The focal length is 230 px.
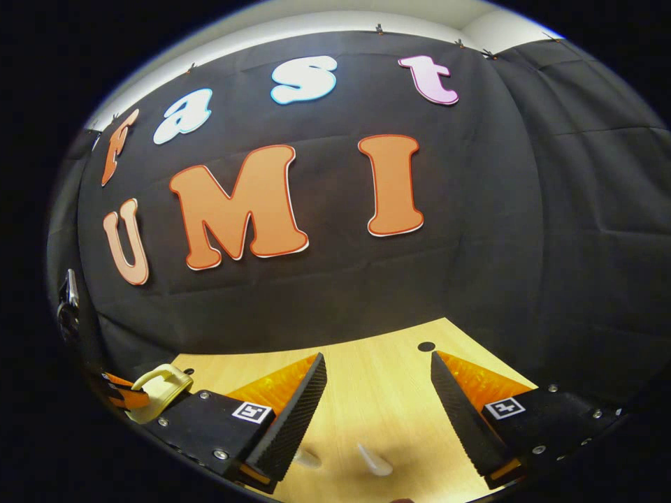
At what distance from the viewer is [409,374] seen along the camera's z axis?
0.464 m

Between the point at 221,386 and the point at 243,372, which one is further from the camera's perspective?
the point at 243,372

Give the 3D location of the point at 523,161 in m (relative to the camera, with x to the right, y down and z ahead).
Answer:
(0.608, -0.356, 0.493)

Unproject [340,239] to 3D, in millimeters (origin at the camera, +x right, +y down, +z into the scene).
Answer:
(13, -33, 573)

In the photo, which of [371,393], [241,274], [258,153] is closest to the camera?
[371,393]

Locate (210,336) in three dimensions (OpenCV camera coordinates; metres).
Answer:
(-0.436, 0.314, 0.628)

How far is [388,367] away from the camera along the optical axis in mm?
513

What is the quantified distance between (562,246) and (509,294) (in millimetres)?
276

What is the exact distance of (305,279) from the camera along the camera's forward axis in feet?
1.943

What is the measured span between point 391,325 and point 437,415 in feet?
1.261

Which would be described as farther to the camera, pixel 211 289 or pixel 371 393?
pixel 211 289

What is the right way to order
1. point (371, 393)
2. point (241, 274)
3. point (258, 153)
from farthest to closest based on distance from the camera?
1. point (241, 274)
2. point (258, 153)
3. point (371, 393)

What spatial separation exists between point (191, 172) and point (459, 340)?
922 mm

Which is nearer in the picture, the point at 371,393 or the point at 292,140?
the point at 371,393

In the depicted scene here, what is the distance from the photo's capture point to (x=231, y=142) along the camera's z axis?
0.470 m

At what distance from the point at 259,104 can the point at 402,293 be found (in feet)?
2.447

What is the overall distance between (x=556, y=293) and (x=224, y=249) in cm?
104.4

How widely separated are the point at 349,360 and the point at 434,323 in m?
0.319

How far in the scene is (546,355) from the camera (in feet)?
1.544

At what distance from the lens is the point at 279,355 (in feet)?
2.169

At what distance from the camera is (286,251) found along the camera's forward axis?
0.560m

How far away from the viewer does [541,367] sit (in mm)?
485

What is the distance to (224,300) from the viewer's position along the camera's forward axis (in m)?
0.589
